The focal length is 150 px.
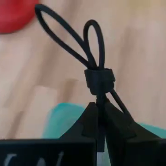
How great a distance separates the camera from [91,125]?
7.0 cm

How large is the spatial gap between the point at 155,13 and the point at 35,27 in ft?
0.815

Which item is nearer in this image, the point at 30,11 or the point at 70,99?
the point at 70,99

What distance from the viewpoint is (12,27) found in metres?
0.291

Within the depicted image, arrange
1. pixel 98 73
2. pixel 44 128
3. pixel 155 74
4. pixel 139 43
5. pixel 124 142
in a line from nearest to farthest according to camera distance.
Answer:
1. pixel 124 142
2. pixel 98 73
3. pixel 44 128
4. pixel 155 74
5. pixel 139 43

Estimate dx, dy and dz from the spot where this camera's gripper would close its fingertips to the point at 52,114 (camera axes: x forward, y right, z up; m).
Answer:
(0.071, -0.050, -0.017)

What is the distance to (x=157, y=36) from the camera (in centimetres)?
28.8

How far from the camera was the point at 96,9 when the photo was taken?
0.313 metres

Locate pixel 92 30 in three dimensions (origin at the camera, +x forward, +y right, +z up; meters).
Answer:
(0.294, 0.020, 0.103)

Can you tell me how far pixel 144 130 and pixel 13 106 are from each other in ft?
0.756

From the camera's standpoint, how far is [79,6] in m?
0.316

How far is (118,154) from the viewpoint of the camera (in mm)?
68

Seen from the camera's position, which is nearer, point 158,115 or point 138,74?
point 158,115

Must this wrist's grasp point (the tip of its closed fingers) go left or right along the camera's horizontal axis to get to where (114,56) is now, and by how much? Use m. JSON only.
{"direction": "right", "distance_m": 0.045}

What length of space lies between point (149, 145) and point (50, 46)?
10.59 inches

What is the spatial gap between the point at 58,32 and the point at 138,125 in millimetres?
266

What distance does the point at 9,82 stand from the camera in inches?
10.25

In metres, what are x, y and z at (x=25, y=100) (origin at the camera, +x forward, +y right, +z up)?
(0.248, -0.095, -0.029)

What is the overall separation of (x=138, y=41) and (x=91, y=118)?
0.823 feet

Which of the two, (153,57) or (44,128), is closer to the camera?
(44,128)

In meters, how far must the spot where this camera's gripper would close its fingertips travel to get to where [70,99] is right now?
0.144

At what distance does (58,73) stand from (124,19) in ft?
0.577

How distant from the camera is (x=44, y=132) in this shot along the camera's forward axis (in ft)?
0.754

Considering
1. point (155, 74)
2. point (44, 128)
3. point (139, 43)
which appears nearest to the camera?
point (44, 128)

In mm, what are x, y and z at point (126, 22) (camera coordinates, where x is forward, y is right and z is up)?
(300, 88, 123)

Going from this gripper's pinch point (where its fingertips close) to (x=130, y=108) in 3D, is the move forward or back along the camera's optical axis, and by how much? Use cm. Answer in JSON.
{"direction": "forward", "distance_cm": 13.3}

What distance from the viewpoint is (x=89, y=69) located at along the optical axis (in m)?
0.106
